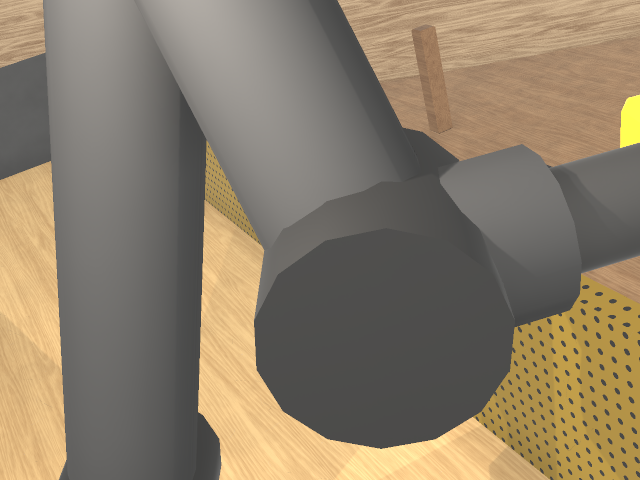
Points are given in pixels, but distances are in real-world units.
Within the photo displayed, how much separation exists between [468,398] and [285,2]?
15.8 cm

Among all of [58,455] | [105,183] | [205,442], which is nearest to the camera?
[105,183]

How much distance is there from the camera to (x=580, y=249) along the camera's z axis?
1.192 ft

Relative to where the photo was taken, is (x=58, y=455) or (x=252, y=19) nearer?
(x=252, y=19)

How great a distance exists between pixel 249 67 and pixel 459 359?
0.13 metres

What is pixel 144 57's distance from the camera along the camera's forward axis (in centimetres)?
38.0

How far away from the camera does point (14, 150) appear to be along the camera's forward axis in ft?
4.88

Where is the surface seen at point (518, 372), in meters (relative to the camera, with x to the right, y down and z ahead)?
(0.133, 0.089, 0.625)

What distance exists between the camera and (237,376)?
0.85 meters

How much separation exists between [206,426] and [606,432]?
9.46 inches

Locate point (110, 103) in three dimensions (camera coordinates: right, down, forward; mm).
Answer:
(-87, -57, 387)

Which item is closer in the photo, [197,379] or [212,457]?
[197,379]

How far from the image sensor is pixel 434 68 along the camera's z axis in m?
2.92

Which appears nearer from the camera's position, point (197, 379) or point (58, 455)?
point (197, 379)

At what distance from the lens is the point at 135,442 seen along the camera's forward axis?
472 mm

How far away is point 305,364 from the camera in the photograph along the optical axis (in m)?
0.33

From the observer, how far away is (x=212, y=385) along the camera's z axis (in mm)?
843

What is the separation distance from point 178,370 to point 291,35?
0.659 feet

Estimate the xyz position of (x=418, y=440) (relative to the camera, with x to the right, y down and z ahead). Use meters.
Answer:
(0.037, 0.075, 0.346)

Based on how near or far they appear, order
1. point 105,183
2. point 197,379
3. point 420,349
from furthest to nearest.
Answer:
point 197,379 > point 105,183 > point 420,349

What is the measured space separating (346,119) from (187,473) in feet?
0.84

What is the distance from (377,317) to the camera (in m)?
0.32

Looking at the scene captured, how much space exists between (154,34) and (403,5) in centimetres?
319.8
